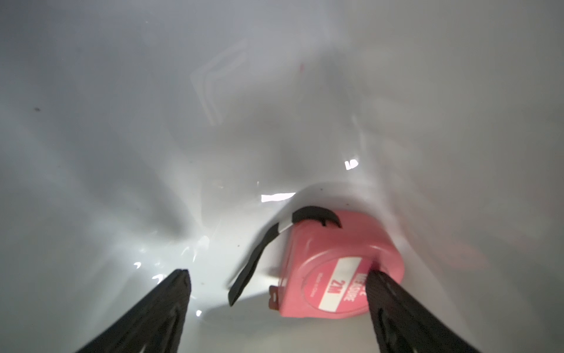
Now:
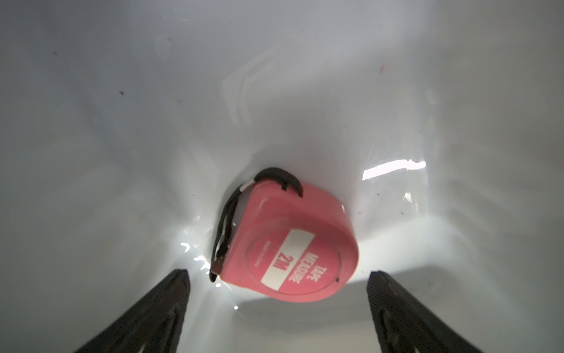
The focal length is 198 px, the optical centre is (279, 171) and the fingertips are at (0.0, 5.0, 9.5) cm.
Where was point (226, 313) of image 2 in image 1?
[193, 320]
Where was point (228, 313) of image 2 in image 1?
[194, 320]
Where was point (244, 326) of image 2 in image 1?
[211, 331]
